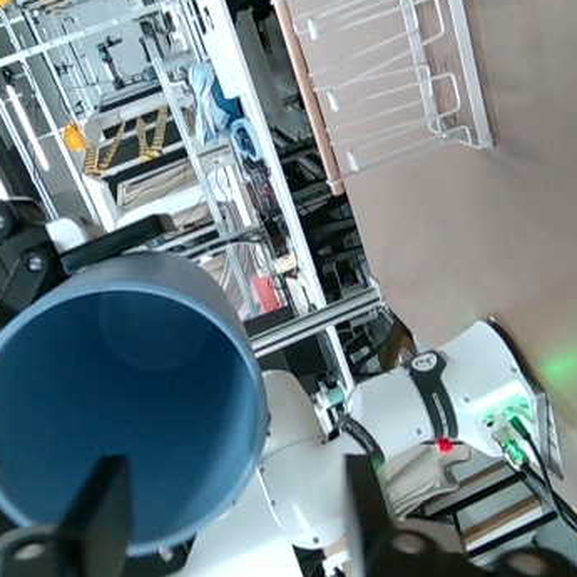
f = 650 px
end effector lateral offset to the light-blue cup at x=129, y=362 (centimeters; count right as positive): -4
the light-blue cup at x=129, y=362 forward offset from fingertips along the gripper's pointing direction (centimeters): 8
